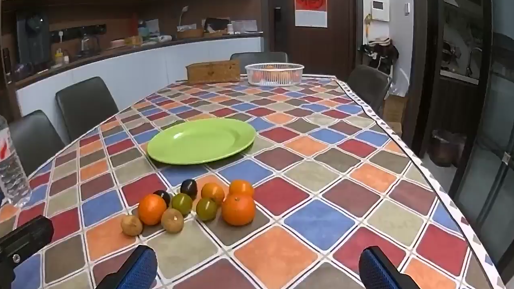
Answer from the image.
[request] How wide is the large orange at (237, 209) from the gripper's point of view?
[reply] about 1.6 inches
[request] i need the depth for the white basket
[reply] about 38.8 inches
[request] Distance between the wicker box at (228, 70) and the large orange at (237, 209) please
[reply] about 38.6 inches
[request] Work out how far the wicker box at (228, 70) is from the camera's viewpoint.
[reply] about 43.3 inches
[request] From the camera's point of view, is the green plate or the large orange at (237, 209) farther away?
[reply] the green plate
